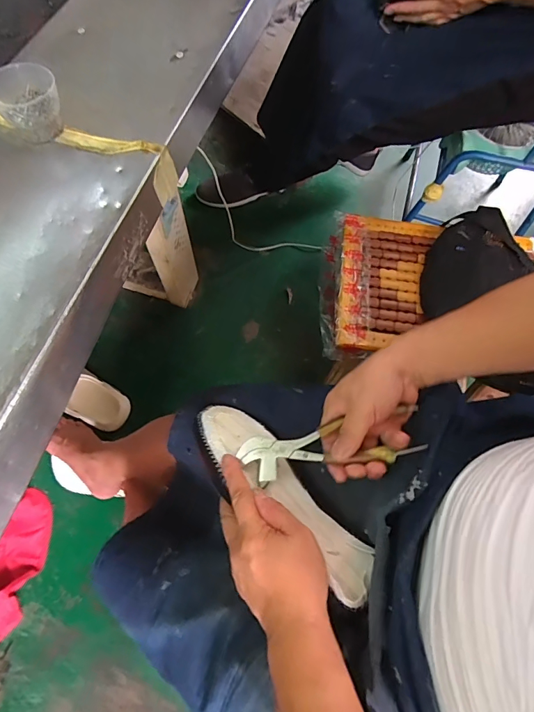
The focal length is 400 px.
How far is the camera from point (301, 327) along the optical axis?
1040 mm

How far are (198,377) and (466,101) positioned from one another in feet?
2.592

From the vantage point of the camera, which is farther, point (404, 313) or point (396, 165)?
point (396, 165)

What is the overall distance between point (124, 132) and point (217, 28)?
0.673ft

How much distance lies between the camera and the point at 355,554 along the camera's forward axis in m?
0.418

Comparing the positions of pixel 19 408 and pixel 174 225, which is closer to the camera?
pixel 19 408

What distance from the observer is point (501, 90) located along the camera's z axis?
24.20 inches

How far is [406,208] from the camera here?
108.4 cm

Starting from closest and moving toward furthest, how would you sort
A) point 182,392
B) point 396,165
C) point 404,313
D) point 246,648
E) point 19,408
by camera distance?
point 19,408 → point 246,648 → point 404,313 → point 182,392 → point 396,165

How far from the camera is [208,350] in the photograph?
1.002m

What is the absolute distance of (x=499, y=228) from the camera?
572 millimetres

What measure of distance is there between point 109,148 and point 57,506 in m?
0.801

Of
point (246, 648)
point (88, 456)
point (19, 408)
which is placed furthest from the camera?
point (88, 456)

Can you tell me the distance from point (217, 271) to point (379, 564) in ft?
2.786

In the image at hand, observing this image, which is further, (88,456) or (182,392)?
(182,392)

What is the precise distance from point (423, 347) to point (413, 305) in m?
0.218

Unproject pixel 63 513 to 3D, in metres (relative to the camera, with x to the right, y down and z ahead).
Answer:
(-0.440, 0.332, 0.901)

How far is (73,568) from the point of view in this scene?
0.869m

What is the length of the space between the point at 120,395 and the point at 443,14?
0.978 m

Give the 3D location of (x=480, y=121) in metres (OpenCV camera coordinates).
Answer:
(0.388, -0.427, 0.677)

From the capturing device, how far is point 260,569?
0.371 m

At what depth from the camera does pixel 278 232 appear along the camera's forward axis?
1.102 meters

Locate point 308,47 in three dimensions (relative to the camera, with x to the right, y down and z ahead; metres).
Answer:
(0.077, -0.581, 0.680)
